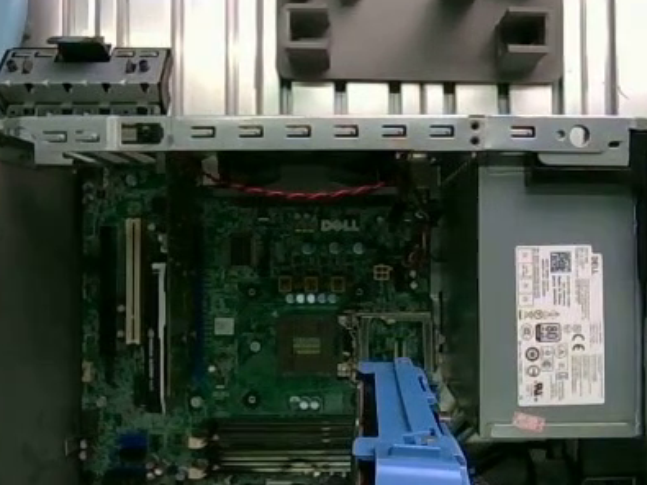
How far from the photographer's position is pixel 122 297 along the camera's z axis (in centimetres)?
45.7

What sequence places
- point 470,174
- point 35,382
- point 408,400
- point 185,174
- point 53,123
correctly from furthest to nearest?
point 185,174 → point 35,382 → point 470,174 → point 53,123 → point 408,400

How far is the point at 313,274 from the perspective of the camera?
0.450 meters

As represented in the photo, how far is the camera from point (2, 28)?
1.451 ft

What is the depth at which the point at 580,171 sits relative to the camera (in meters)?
0.307

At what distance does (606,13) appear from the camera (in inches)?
18.16

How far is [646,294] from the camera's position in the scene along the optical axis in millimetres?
297

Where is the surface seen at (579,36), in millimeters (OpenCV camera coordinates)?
(187, -151, 462)

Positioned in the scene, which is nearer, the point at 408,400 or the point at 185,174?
the point at 408,400

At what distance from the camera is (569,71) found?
0.462 meters

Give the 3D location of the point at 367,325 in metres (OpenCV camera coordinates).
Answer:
(0.031, 0.057, 0.445)

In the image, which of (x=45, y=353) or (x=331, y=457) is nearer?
(x=45, y=353)

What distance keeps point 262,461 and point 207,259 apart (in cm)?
14.5

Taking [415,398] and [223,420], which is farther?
[223,420]

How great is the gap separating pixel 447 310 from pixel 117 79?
24.2 cm

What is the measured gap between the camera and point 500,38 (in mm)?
446

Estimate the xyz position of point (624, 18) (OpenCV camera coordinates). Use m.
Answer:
(0.222, -0.165, 0.460)

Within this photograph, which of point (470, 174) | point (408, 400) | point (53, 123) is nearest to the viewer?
point (408, 400)

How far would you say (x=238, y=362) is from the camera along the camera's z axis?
1.498 feet

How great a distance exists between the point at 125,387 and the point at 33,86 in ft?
0.706

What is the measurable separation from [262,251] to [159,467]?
0.543 feet

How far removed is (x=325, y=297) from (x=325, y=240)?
4.0cm

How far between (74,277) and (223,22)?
0.209m
